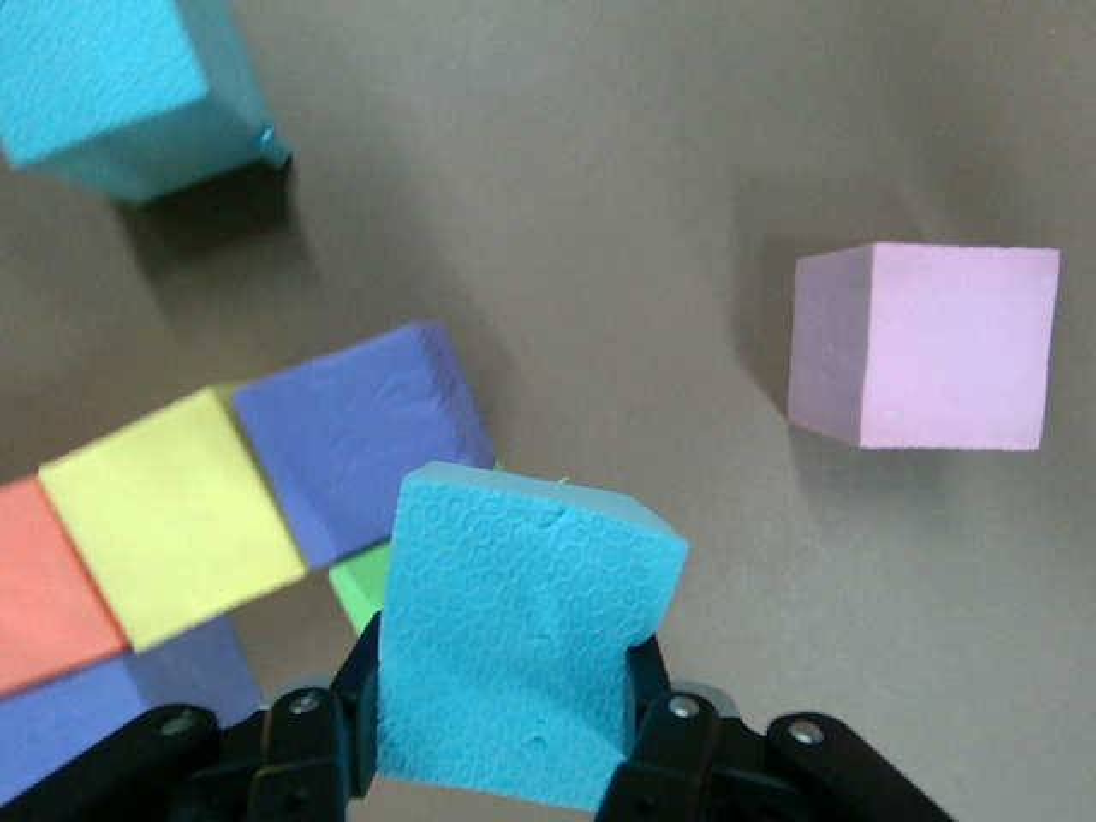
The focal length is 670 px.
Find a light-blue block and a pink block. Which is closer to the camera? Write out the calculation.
Light-blue block: at (526, 583), depth ≈ 13.3 cm
Pink block: at (918, 341), depth ≈ 20.3 cm
Depths: 13.3 < 20.3
Closer to the camera: light-blue block
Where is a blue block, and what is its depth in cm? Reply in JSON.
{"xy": [336, 427], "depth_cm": 19.6}
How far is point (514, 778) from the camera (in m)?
0.135
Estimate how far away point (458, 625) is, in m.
0.133
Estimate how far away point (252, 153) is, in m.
0.232
